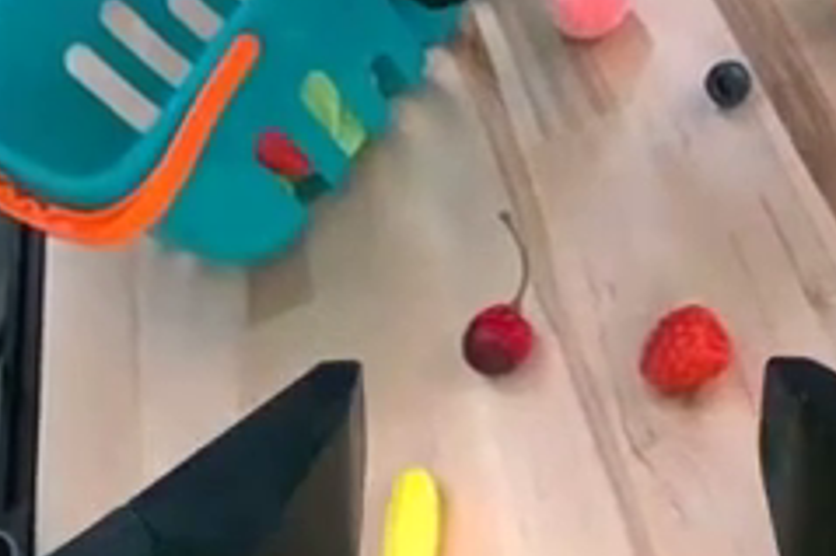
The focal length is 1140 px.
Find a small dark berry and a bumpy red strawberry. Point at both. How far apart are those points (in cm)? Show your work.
Small dark berry: at (732, 75), depth ≈ 39.1 cm
Bumpy red strawberry: at (683, 351), depth ≈ 33.5 cm
Gap across the image ≈ 9.3 cm
Depth gap = 39.1 − 33.5 = 5.6 cm
Distance = √(gap across the image² + depth gap²) = √(9.3² + 5.6²) = 10.9 cm
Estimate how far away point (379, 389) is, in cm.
39.6
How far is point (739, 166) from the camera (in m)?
0.379
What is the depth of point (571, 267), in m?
0.387
